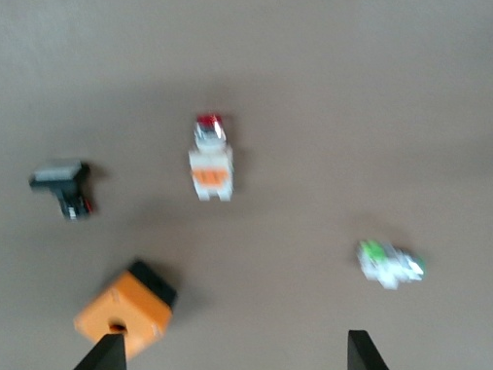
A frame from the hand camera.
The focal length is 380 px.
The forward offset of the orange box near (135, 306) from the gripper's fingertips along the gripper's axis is 0.229 metres.
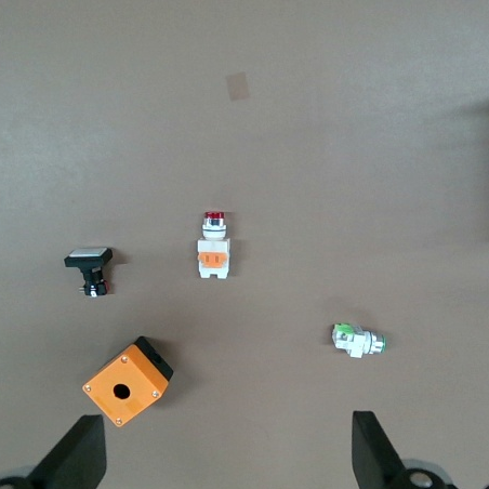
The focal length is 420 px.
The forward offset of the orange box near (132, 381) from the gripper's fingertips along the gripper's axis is 0.345 metres.
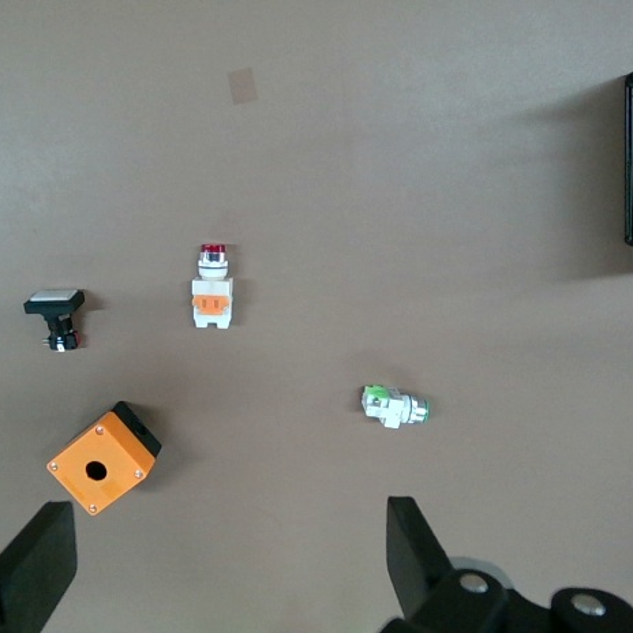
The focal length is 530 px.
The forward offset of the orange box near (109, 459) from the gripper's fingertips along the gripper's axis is 0.345 metres.
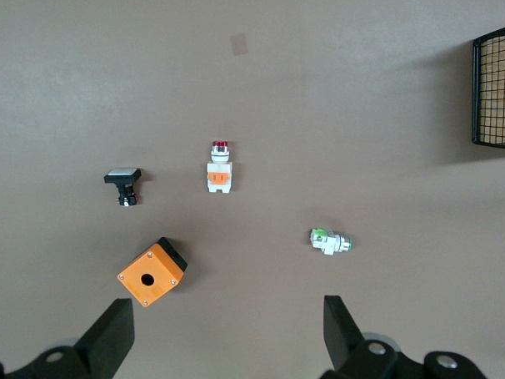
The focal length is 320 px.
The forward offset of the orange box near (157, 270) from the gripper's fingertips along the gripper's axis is 0.343 metres.
